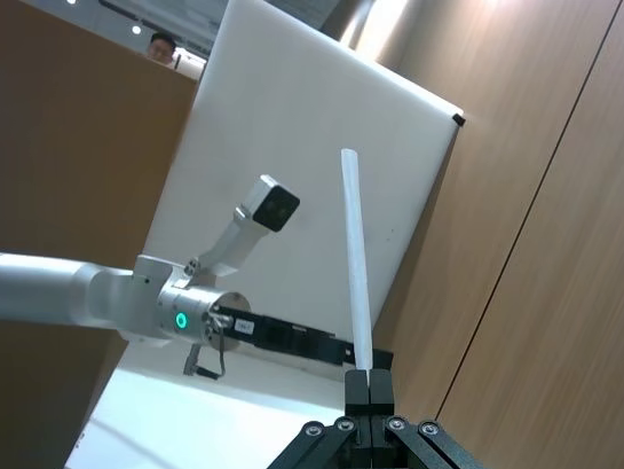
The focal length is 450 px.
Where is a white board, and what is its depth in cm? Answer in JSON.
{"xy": [286, 98], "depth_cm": 84.9}
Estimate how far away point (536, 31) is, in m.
0.802
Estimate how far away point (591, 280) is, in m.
0.530
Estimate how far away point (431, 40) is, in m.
1.276
